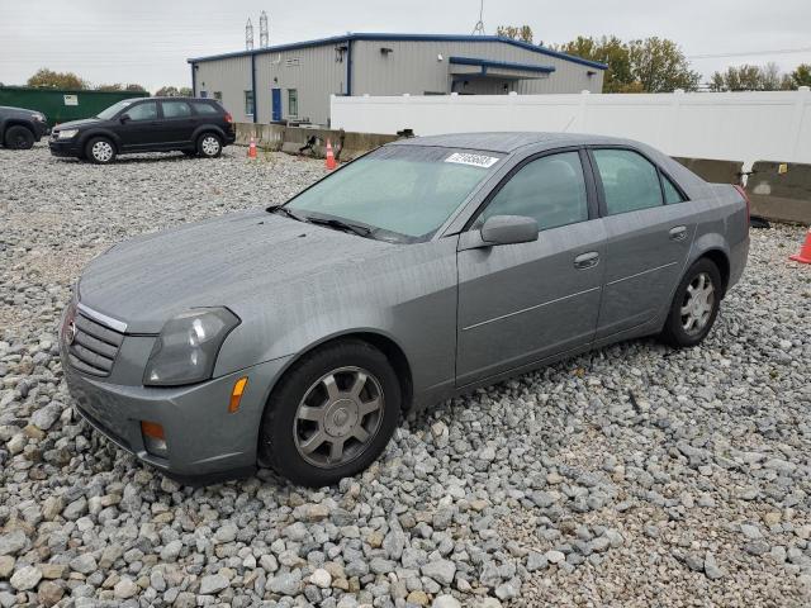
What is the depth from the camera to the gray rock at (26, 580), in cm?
247.8
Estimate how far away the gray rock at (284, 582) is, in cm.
250.6
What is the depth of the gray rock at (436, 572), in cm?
260.4
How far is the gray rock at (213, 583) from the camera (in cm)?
249.4
